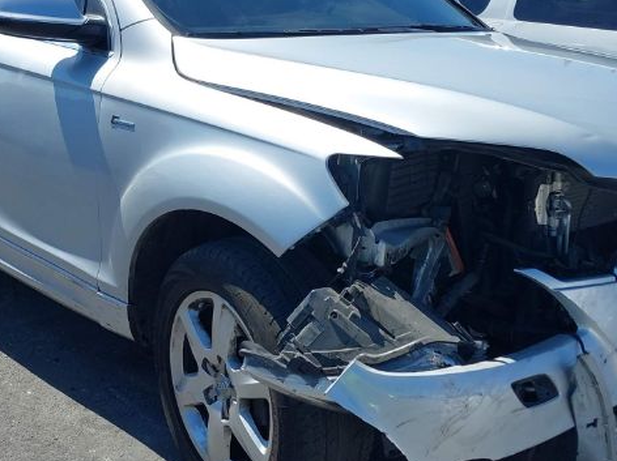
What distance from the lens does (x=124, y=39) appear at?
3.10 metres

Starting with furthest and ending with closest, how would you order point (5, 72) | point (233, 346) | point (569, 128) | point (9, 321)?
point (9, 321)
point (5, 72)
point (233, 346)
point (569, 128)

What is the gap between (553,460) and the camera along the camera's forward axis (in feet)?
8.71

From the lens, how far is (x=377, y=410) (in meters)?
2.16

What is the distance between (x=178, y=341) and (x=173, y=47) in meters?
0.95

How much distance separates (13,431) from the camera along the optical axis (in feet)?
11.5

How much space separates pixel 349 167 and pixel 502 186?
18.7 inches

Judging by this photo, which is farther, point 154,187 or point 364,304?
point 154,187

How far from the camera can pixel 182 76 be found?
289 cm

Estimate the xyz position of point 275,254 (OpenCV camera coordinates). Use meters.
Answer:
(-0.09, 0.06, 2.46)

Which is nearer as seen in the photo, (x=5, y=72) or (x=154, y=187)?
(x=154, y=187)

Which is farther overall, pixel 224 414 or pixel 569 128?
pixel 224 414

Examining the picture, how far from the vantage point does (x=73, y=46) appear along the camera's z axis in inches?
130

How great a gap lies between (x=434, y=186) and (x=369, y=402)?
717mm

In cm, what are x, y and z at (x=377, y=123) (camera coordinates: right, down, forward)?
(18, -28, 236)

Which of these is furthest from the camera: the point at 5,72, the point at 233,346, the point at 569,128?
the point at 5,72

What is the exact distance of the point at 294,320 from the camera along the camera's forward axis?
238cm

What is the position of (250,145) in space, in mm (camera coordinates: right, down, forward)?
(-163, -240, 2589)

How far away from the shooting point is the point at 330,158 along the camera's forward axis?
2.40m

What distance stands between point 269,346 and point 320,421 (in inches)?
9.5

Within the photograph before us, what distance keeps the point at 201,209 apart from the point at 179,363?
1.92ft

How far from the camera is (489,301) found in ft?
8.41

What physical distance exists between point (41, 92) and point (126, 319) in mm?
895
